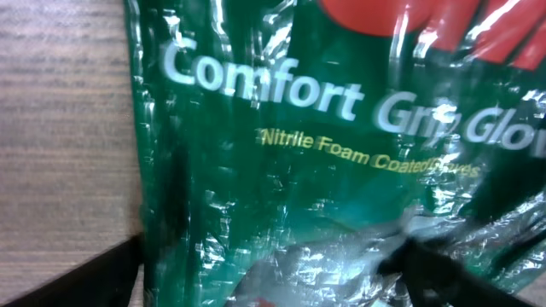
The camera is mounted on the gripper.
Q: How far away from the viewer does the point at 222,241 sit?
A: 3.2 in
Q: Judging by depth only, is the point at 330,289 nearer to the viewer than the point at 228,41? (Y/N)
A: N
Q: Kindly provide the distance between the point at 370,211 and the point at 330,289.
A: 1.3 in
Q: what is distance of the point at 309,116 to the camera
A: 2.8 in
